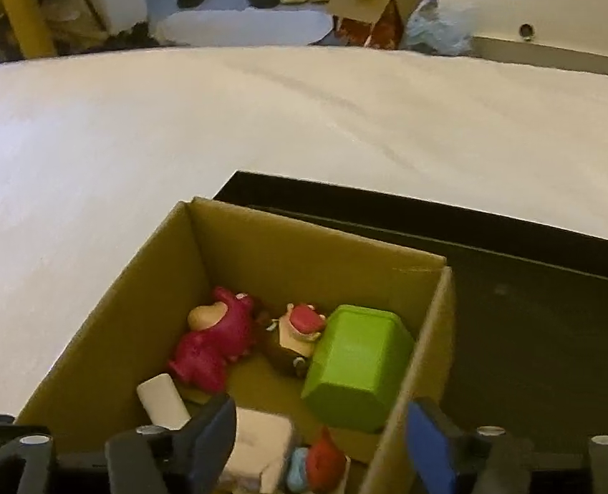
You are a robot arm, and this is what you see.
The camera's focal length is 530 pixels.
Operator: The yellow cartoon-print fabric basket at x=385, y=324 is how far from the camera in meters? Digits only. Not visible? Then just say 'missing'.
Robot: missing
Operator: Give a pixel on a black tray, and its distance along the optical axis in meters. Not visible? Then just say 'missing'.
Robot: x=592, y=322, 0.313 m
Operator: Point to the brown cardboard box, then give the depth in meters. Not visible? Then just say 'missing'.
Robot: x=306, y=243, 0.274 m
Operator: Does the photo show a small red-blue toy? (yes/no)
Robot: yes
